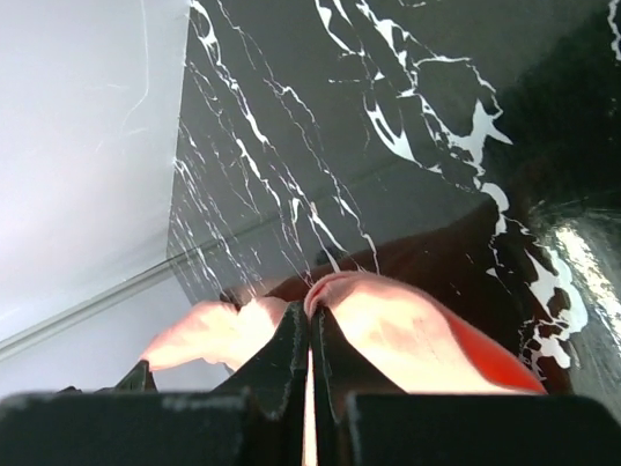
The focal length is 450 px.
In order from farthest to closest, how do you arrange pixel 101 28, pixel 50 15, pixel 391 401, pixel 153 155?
pixel 153 155
pixel 101 28
pixel 50 15
pixel 391 401

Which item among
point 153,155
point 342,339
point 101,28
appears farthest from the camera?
point 153,155

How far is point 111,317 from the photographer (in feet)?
2.954

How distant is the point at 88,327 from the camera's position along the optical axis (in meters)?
0.883

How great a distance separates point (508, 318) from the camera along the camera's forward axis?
0.150 m

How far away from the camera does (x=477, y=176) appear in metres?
0.136

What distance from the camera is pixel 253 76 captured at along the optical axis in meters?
0.232

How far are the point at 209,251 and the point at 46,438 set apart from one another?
500mm

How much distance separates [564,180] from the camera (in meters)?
0.112

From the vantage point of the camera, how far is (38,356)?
84.5 centimetres

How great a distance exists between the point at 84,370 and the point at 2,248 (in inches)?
20.29

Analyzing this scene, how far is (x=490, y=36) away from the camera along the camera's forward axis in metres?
0.113

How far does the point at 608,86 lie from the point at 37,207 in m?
0.429

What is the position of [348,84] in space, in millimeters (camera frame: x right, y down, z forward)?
(14, -55, 170)

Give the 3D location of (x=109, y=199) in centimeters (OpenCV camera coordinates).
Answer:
(-20.8, -3.5, 47.1)

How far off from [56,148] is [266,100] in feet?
0.614

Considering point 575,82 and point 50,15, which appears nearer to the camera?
point 575,82

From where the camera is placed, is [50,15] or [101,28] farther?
[101,28]

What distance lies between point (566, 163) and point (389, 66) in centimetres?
6.4

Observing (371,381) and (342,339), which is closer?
(371,381)

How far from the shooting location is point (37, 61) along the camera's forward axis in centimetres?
24.1

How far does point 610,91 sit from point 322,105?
0.115 meters

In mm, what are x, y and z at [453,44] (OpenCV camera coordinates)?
(39, -51, 123)
